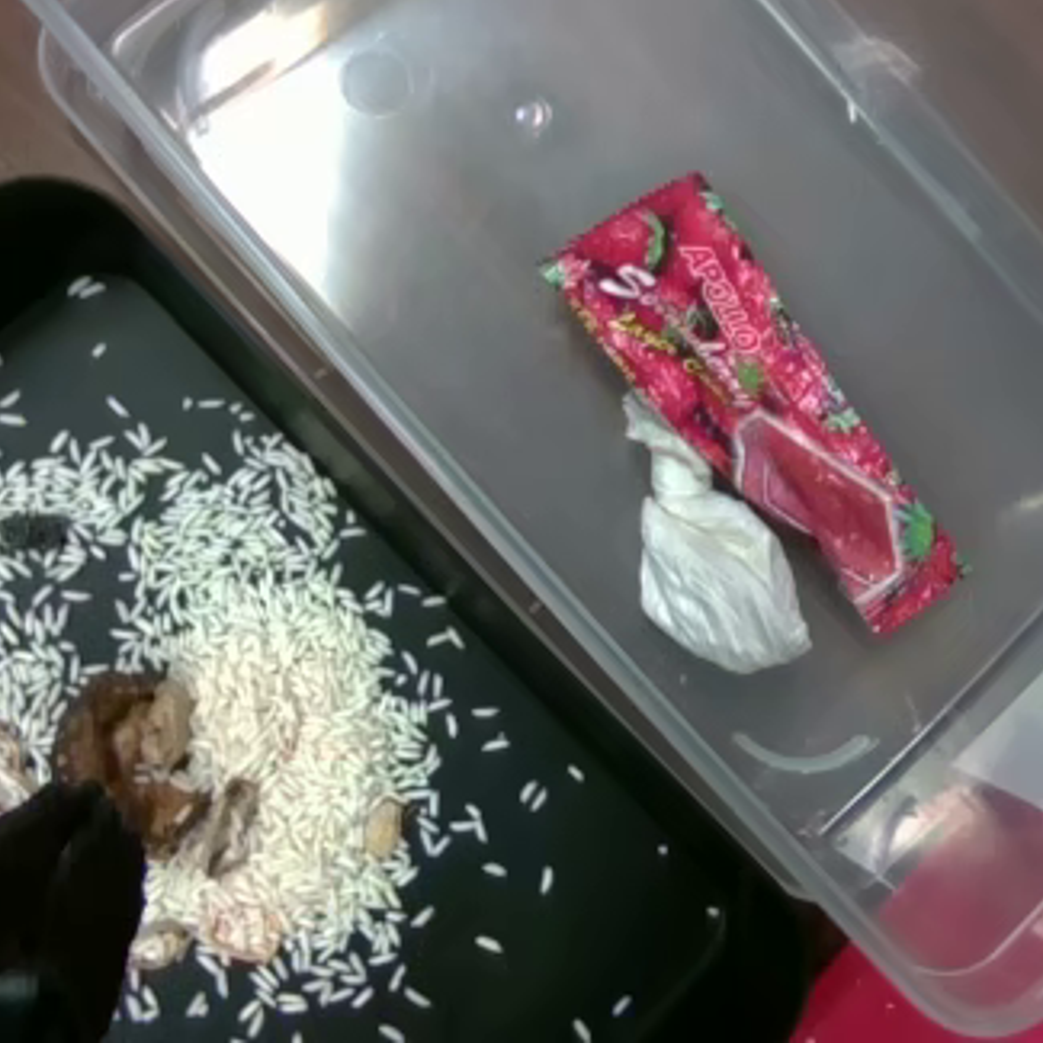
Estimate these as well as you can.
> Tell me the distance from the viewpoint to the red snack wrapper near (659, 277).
That's 28.0 cm.
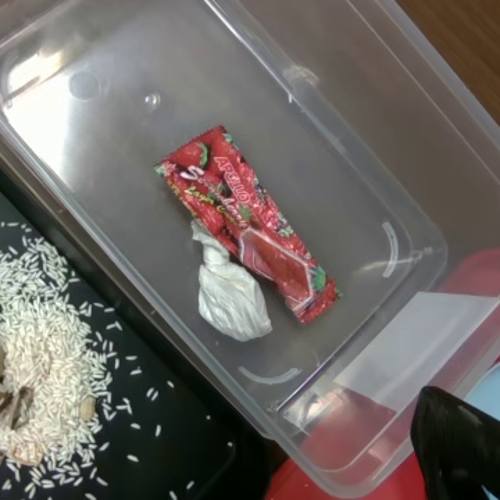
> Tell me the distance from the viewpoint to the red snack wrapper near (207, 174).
That's 28.2 cm.
